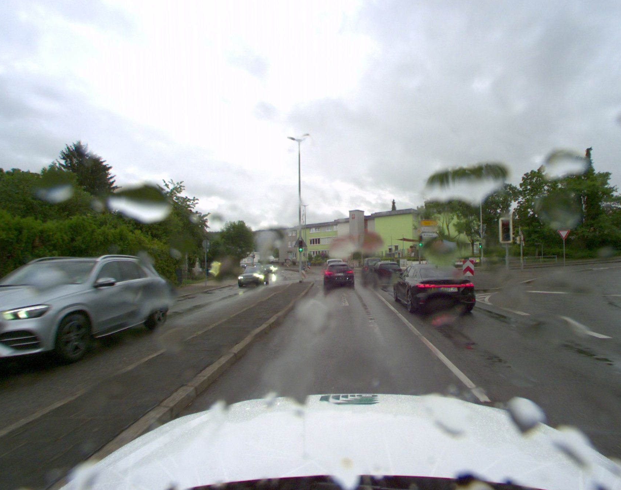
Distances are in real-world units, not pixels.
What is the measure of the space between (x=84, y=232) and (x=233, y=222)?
1703 inches

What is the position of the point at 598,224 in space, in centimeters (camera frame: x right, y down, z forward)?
(3893, -272, 4436)

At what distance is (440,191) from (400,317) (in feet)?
147

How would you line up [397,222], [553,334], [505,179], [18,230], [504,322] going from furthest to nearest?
[397,222], [505,179], [18,230], [504,322], [553,334]

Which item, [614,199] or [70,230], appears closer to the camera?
[70,230]

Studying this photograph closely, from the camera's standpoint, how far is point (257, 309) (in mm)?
10316

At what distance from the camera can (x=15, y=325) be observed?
579 cm

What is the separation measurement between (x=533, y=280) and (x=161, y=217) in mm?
24310

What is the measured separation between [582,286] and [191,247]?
38.6 m

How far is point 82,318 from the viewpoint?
6.21 m

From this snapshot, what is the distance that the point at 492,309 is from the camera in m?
10.0

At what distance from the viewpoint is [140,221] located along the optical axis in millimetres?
24858

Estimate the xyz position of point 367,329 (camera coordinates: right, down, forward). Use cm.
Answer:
(130, 185, 771)

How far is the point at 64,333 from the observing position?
5.97 meters

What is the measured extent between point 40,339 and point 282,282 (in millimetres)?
22817

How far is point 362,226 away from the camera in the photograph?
77030mm

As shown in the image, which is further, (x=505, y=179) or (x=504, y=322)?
(x=505, y=179)

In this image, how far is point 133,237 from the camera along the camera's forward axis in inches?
787

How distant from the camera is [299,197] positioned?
25.4m

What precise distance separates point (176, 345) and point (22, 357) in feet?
7.44

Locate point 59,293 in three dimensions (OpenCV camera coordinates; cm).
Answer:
(-404, 79, 616)

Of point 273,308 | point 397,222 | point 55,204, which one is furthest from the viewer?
point 397,222

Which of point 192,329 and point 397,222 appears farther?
point 397,222
